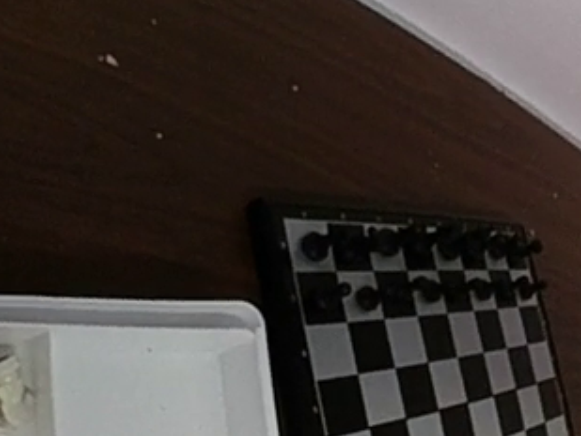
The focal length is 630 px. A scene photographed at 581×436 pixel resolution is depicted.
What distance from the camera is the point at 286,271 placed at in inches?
14.06

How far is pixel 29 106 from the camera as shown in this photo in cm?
31.7

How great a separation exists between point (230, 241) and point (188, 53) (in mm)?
128

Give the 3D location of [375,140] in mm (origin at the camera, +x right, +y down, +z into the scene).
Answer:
(64, -60, 477)

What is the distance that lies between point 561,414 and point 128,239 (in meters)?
0.374

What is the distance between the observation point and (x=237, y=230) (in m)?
0.369

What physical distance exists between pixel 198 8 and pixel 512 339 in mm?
338

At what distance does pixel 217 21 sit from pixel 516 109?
367 mm

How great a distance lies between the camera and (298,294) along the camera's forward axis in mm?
357

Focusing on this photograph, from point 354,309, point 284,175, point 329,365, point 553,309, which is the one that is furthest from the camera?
point 553,309

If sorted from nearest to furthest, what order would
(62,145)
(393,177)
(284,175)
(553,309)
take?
(62,145), (284,175), (393,177), (553,309)

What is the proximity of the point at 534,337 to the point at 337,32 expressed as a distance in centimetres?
29.7

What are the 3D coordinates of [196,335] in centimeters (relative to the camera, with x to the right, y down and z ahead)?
(-4.5, 5.5, 29.2)

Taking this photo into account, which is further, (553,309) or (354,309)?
(553,309)

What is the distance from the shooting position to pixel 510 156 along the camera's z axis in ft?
1.965

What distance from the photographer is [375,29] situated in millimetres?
537

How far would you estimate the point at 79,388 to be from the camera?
0.904 feet

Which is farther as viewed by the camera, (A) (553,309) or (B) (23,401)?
(A) (553,309)

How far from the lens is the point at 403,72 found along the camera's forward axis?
538 millimetres

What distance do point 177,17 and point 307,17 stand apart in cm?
12.1

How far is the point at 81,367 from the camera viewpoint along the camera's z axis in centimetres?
28.0

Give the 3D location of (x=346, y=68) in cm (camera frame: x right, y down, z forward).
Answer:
(4.4, -11.8, 49.1)

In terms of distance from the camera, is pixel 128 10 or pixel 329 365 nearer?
pixel 329 365
